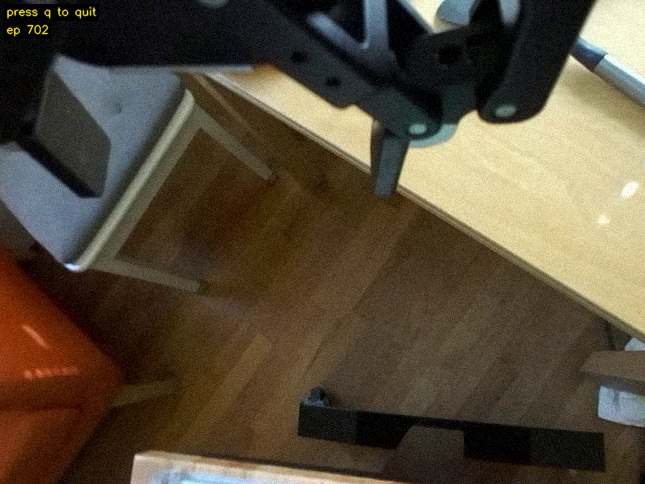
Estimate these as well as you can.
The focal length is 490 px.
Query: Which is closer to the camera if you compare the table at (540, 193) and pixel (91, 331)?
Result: It looks like the table at (540, 193) is nearer.
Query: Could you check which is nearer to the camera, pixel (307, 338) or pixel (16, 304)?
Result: The nearer one is pixel (16, 304).
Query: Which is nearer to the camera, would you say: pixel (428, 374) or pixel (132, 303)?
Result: Pretty sure it's pixel (428, 374).
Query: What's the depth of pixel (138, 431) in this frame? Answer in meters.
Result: 1.34 m or so.
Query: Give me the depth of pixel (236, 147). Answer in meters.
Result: Close to 1.20 m.
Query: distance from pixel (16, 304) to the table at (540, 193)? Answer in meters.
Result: My estimate is 1.03 m.
